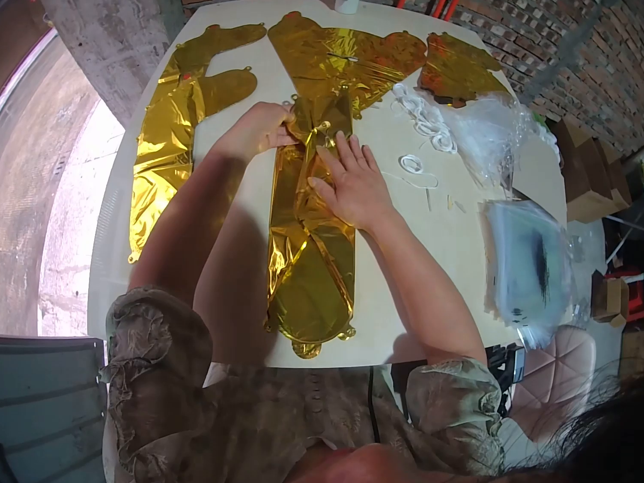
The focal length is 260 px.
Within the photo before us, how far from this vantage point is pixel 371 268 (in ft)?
1.223

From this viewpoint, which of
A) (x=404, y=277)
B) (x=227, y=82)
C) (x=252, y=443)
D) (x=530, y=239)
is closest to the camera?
(x=252, y=443)

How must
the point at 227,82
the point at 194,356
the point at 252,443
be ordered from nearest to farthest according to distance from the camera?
the point at 252,443 → the point at 194,356 → the point at 227,82

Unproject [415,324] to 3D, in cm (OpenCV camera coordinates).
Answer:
(12.6, 11.3, 32.8)

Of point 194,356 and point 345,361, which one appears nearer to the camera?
point 194,356

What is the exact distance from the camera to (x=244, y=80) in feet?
1.459

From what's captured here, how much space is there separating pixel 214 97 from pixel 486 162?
54.8cm

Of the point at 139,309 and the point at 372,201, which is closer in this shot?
the point at 139,309

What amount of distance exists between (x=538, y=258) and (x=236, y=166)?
0.542 meters

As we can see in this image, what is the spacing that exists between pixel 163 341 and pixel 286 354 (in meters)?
0.183

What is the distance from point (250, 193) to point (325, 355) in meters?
0.258

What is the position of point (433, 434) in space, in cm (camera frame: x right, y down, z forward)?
(12.6, 21.9, 21.7)

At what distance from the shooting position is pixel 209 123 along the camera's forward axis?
0.413 metres

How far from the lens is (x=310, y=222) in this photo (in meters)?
0.383

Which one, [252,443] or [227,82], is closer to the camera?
[252,443]

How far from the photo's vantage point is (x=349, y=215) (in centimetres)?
36.2

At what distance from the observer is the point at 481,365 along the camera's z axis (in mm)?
255

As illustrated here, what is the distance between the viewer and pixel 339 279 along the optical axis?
13.98 inches

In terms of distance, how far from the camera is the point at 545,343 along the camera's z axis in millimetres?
349

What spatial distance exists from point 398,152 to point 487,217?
197mm

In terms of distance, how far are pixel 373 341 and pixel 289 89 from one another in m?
0.466

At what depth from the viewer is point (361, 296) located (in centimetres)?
36.0

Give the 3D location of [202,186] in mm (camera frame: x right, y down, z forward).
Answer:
(-137, -63, 277)
